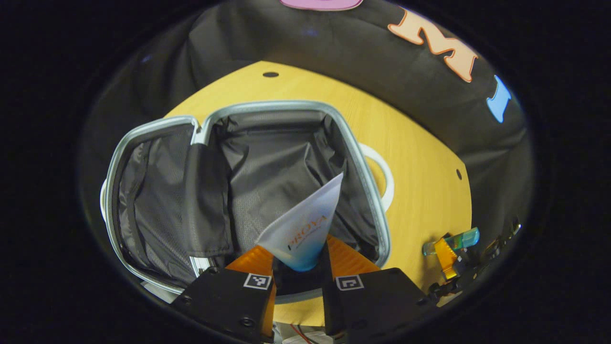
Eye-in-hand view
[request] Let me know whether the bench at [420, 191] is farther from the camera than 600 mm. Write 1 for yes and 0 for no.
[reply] 0
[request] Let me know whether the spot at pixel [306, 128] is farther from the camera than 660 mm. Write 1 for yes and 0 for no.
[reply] 0
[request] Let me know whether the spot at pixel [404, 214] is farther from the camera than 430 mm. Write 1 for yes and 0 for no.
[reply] 0
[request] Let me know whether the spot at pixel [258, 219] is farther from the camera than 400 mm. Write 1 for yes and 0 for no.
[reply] 0
